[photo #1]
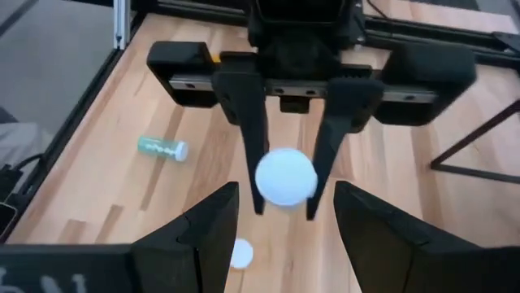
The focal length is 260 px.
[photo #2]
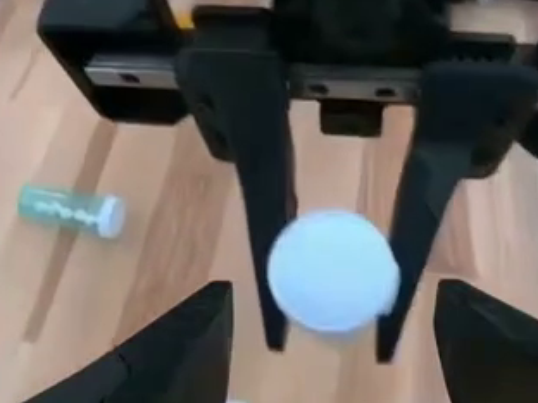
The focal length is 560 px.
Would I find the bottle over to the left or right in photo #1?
Left.

